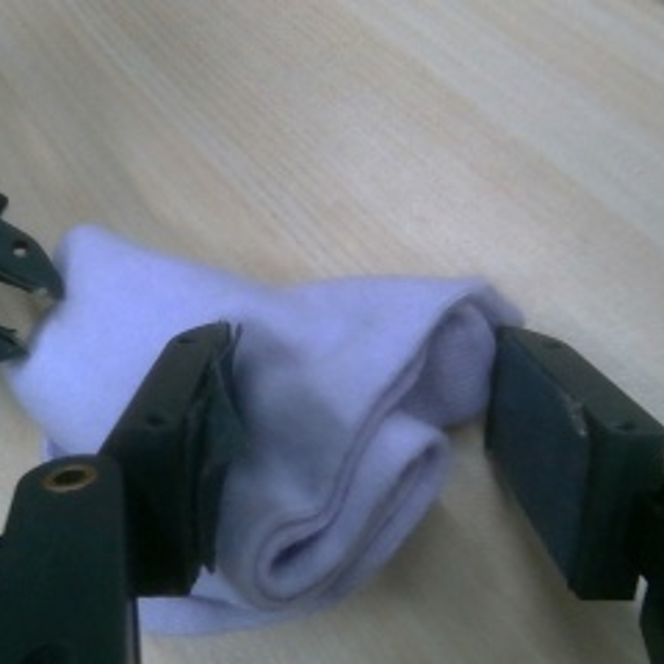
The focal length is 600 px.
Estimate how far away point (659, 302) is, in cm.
11.1
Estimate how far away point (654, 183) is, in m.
0.118
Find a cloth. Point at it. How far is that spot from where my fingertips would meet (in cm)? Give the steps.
Where the fingertips would meet: at (353, 367), depth ≈ 11.2 cm
Cloth: at (366, 352), depth ≈ 8.7 cm
Ahead = object depth - fingertip depth = 8.7 - 11.2 = -2.5 cm
Right of the fingertips ≈ 0.0 cm
Down from the fingertips ≈ -0.3 cm
Straight-line distance = √(ahead² + right² + down²) = √((-2.5)² + 0.0² + (-0.3)²) = 2.5 cm
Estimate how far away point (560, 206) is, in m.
0.122
